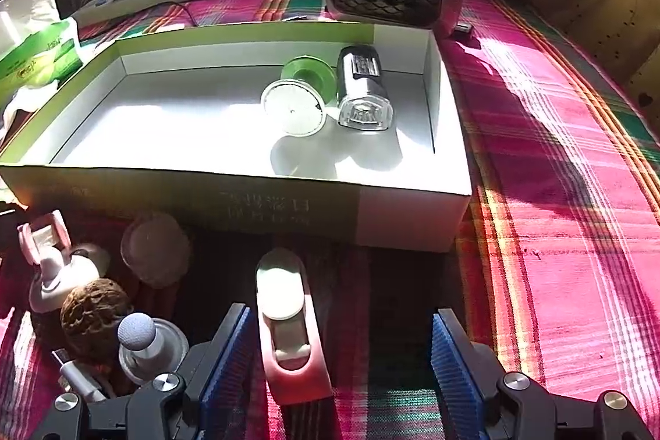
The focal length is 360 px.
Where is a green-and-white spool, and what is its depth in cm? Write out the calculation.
Pixel: (295, 101)
Edge pixels: (281, 77), (326, 115)
Apparent span = sqrt((326 - 281)**2 + (115 - 77)**2) = 59 px
Actual span ~ 2.9 cm
Distance from the camera = focal length * actual span / apparent span = 360 * 2.9 / 59 = 17.7 cm
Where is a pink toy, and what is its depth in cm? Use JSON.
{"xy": [28, 244], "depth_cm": 10.7}
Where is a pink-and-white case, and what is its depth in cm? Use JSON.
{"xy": [290, 326], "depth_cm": 10.2}
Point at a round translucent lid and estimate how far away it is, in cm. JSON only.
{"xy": [157, 246], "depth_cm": 12.3}
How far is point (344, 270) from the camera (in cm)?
13.7
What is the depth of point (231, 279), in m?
0.135
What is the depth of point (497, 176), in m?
0.168
